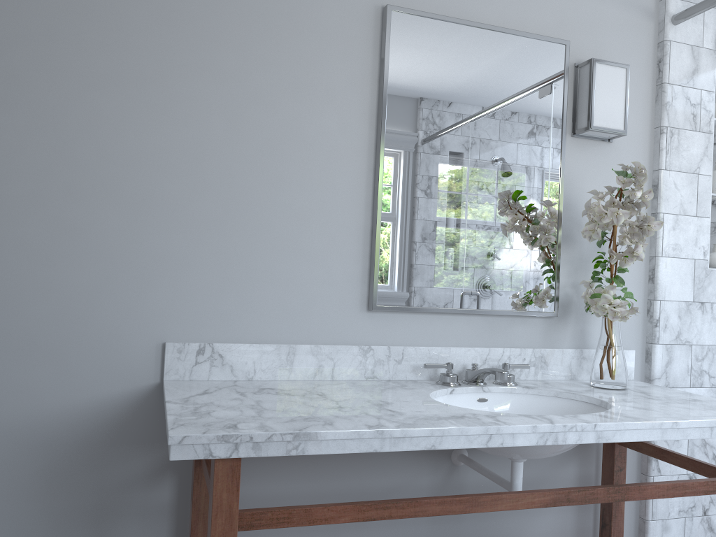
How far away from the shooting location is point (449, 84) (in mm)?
2046

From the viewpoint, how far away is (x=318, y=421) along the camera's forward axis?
4.45ft

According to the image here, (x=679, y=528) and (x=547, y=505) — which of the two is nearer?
(x=547, y=505)

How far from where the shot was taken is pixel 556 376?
218cm

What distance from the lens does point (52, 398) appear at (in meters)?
1.69

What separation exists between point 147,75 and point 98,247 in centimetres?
51

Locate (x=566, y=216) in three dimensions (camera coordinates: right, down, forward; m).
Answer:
(0.74, -0.19, 2.22)

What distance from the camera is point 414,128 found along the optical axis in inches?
79.0

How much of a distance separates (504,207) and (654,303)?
28.2 inches

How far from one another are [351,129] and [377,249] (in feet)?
1.28

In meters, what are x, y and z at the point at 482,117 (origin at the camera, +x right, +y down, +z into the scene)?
(0.42, -0.51, 2.08)

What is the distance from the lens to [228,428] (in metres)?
1.25

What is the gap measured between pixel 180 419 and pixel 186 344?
0.50 metres

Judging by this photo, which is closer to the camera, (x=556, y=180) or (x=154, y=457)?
(x=154, y=457)

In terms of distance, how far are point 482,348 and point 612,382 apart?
0.42m

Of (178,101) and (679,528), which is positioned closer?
(178,101)

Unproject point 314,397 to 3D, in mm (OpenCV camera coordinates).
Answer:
(-115, 339, 1631)

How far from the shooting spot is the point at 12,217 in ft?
5.46

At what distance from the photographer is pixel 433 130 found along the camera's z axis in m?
2.03

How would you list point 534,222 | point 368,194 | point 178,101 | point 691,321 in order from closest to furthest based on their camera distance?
point 178,101 → point 368,194 → point 534,222 → point 691,321

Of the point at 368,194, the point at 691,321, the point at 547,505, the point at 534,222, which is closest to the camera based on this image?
the point at 547,505

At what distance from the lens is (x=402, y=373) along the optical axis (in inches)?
78.5

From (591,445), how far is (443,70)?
4.67ft
